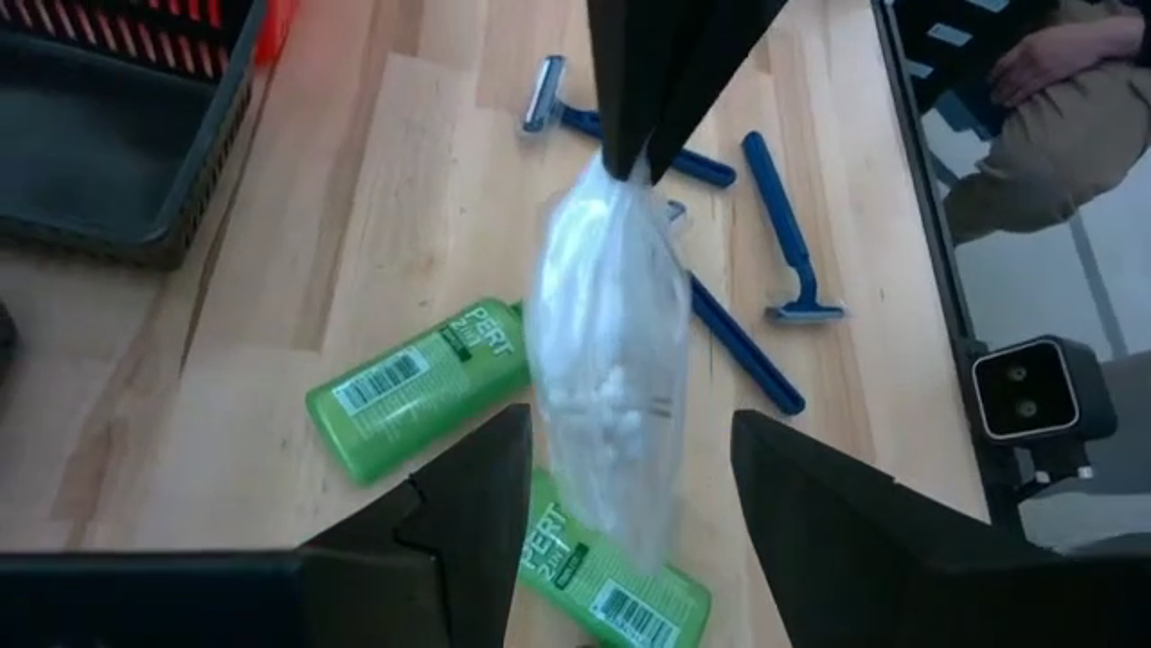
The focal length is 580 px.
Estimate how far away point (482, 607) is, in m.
0.07
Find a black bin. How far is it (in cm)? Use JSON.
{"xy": [126, 71], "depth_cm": 23.3}
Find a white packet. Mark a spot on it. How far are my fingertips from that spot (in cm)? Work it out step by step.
Where the fingertips would meet: at (634, 431), depth ≈ 11.0 cm
White packet: at (608, 299), depth ≈ 11.8 cm
Forward = object depth - fingertip depth = 11.8 - 11.0 = 0.8 cm
Right of the fingertips ≈ -0.4 cm
Down from the fingertips ≈ -2.5 cm
Straight-line distance = √(forward² + right² + down²) = √(0.8² + (-0.4)² + (-2.5)²) = 2.7 cm
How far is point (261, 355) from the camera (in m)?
0.21
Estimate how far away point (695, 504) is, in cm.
24.3
